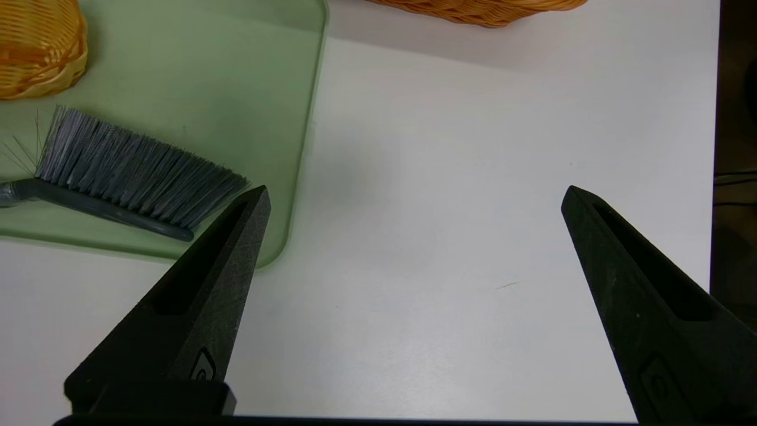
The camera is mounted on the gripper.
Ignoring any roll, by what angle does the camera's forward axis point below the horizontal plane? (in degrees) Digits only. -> 81
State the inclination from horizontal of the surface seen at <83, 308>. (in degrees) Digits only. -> 0
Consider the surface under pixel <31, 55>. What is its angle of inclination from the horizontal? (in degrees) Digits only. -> 10
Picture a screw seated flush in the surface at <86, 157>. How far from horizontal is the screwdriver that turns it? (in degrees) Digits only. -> 75
